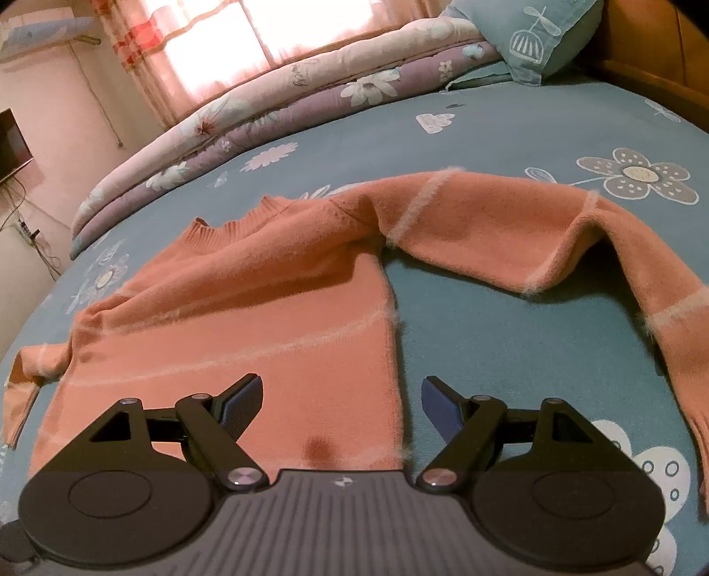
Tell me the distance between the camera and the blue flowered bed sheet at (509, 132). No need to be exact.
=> around 40 cm
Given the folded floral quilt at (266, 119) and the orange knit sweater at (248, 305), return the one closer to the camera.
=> the orange knit sweater
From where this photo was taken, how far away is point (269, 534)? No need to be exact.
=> around 4 cm
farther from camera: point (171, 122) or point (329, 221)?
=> point (171, 122)
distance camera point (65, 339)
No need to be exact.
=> around 48 cm
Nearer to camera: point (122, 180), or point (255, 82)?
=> point (255, 82)
